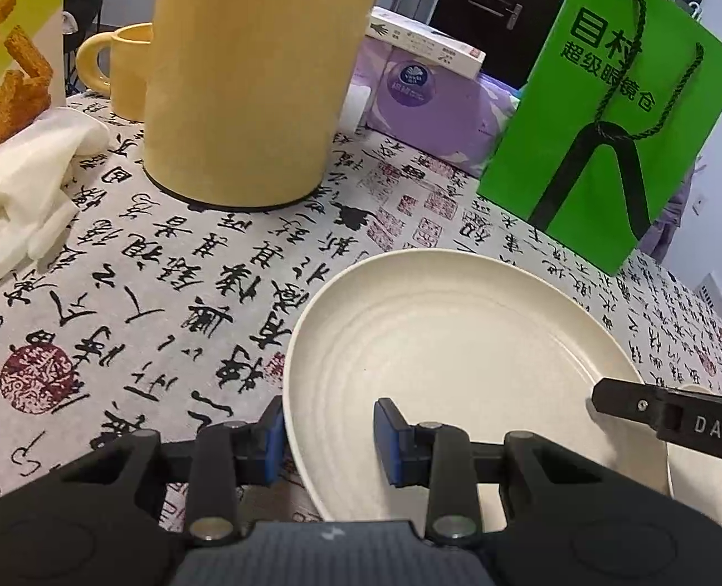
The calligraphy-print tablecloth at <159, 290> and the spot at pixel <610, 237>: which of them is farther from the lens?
spot at pixel <610, 237>
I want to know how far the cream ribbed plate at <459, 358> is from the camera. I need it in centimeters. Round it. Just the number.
20
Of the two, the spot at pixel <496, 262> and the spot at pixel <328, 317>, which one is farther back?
spot at pixel <496, 262>
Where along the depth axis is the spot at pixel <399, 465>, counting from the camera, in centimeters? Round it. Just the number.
10
